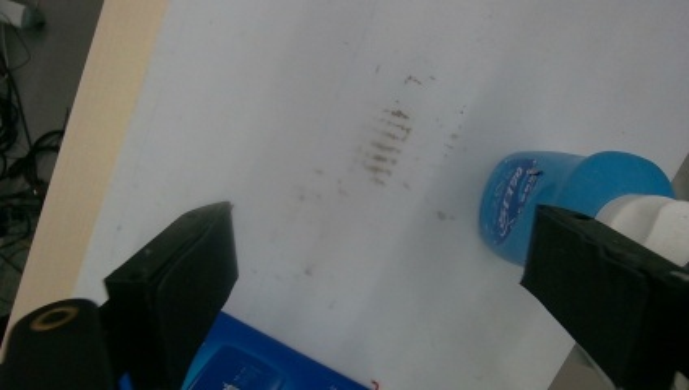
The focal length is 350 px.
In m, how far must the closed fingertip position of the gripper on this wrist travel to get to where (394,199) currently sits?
0.230

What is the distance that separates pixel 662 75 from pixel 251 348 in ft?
1.447

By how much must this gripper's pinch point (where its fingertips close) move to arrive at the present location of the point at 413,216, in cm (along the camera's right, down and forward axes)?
(5.6, 1.3, 22.6)

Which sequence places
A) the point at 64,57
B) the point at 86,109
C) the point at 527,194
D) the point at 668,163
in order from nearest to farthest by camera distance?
1. the point at 527,194
2. the point at 668,163
3. the point at 86,109
4. the point at 64,57

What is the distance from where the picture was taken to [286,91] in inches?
13.69

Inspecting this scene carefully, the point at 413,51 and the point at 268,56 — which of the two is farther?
the point at 268,56

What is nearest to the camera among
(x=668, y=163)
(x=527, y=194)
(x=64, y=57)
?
(x=527, y=194)

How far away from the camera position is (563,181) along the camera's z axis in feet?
0.588

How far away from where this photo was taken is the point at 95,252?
1.320 ft

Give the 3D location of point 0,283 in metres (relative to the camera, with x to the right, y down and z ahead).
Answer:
(-1.130, 0.290, 1.153)

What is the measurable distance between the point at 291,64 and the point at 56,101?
42.84 inches

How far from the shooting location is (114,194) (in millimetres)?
391

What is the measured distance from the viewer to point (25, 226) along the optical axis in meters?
1.102

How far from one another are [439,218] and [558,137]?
4.98 inches

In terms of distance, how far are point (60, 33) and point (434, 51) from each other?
1.217m

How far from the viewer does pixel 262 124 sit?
0.355m

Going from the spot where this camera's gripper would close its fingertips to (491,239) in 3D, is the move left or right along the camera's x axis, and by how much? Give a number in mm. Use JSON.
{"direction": "right", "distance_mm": 111}

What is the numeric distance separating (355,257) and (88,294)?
1.052 feet

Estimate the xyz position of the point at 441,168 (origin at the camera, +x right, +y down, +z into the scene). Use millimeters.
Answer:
(90, -25, 331)

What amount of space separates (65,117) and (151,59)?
930 mm

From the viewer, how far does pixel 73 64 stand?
3.395ft

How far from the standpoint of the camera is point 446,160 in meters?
0.330

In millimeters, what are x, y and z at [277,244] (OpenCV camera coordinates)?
(-70, 51, 364)

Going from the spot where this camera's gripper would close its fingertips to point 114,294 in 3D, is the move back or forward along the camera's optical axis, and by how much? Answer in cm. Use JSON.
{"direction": "back", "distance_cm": 5.4}

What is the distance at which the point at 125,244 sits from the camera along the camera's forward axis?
0.394m

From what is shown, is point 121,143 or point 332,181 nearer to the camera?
point 332,181

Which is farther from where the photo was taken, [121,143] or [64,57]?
[64,57]
